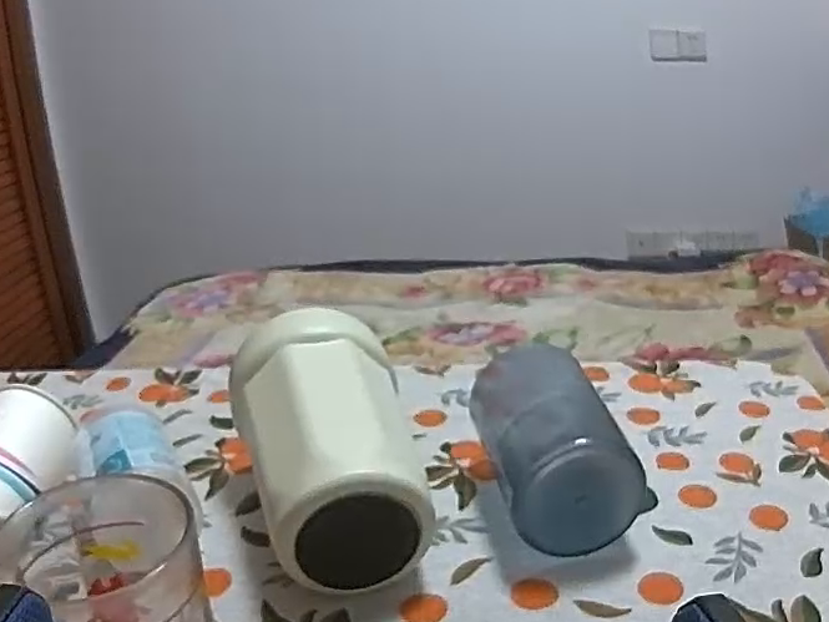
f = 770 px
Assuming the striped paper cup seen at 6,455 stays put, should the floral bed cover seen at 632,299 be carried down or up in the picture to reach it? down
Horizontally in the photo, is the path from the cream hexagonal cup seen at 330,461 to the floral bed cover seen at 632,299 to the right or to the left? right
Seen from the camera, does the grey-blue cup seen at 557,468 appear farther or closer than the floral bed cover seen at 632,299? closer
